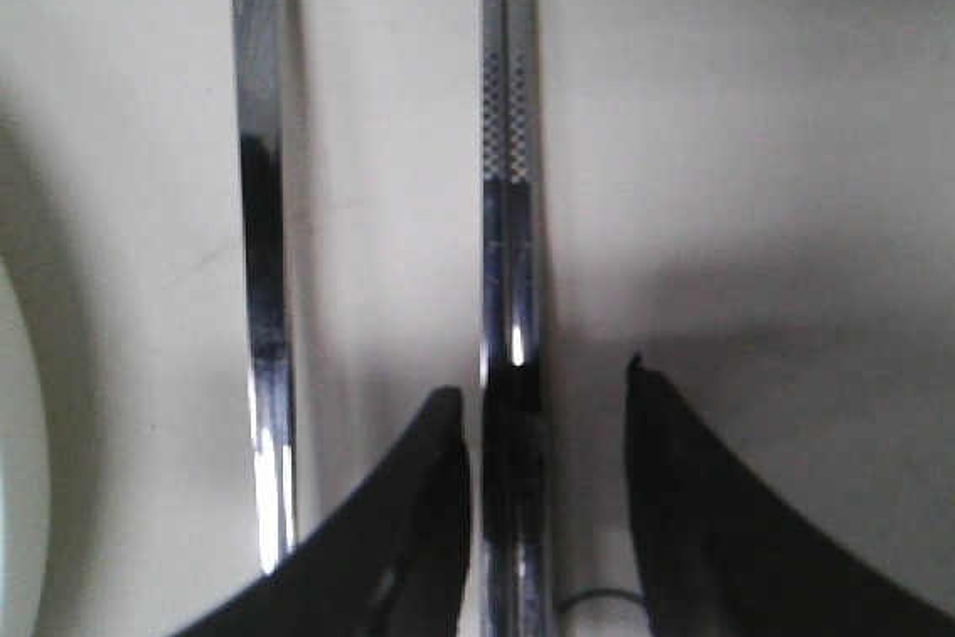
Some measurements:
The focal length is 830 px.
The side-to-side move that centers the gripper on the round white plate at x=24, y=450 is 3.4 inches to the left.
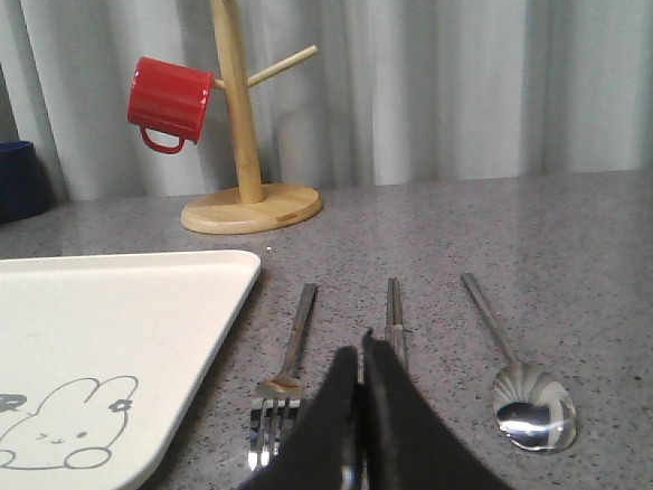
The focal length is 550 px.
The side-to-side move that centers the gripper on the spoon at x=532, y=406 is 3.1 inches to the right.
